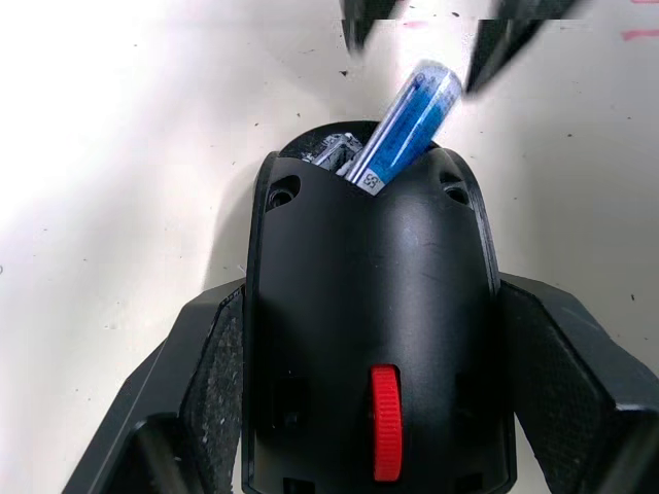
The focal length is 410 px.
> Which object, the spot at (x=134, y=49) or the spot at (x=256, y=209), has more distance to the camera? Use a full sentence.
Between the spot at (x=134, y=49) and the spot at (x=256, y=209), the one lying at greater depth is the spot at (x=134, y=49).
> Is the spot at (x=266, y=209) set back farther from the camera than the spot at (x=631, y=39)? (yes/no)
No.
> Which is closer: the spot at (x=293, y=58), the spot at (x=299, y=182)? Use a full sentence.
In the comparison between the spot at (x=293, y=58) and the spot at (x=299, y=182), the closer to the camera is the spot at (x=299, y=182).
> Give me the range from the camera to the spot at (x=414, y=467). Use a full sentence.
The photo places the spot at (x=414, y=467) at a depth of 0.074 metres.
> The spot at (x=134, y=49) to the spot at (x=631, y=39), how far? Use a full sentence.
Going straight from the spot at (x=134, y=49) to the spot at (x=631, y=39) covers 0.191 metres.
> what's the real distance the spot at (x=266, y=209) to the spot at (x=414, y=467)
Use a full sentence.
The spot at (x=266, y=209) and the spot at (x=414, y=467) are 0.064 metres apart.
